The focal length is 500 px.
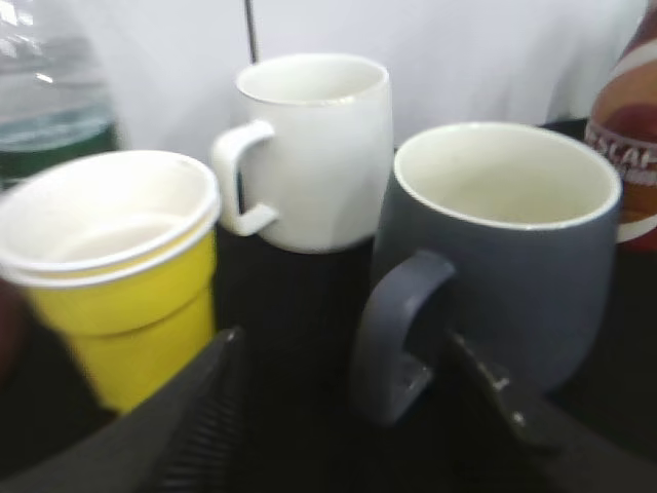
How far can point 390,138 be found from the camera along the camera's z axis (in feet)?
0.92

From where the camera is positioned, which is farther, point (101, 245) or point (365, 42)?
point (365, 42)

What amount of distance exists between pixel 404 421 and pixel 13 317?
6.35 inches

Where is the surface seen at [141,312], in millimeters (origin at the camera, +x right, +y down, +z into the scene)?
(-60, 26, 161)

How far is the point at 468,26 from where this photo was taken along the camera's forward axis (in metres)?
0.36

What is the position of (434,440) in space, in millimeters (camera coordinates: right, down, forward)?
(37, 74, 178)

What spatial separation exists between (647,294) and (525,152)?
0.315 ft

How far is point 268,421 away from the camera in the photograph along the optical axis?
7.36 inches

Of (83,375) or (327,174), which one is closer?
(83,375)

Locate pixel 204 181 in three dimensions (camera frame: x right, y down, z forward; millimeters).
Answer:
(-45, -18, 184)

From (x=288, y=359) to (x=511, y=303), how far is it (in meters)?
0.10

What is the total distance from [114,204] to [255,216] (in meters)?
0.08

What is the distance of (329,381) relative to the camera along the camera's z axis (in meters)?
0.20

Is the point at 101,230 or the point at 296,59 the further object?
the point at 296,59

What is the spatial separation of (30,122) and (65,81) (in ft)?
0.08

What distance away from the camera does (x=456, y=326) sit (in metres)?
0.17

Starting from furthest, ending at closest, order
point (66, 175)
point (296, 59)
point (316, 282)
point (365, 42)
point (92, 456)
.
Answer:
point (365, 42) → point (296, 59) → point (316, 282) → point (66, 175) → point (92, 456)

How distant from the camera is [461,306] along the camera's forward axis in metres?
0.17

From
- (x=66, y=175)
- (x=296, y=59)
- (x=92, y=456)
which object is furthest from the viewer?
(x=296, y=59)

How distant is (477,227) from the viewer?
154mm

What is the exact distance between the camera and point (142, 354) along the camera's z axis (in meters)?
0.17

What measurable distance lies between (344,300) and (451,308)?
8.2 cm

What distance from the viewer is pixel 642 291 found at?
0.785 feet
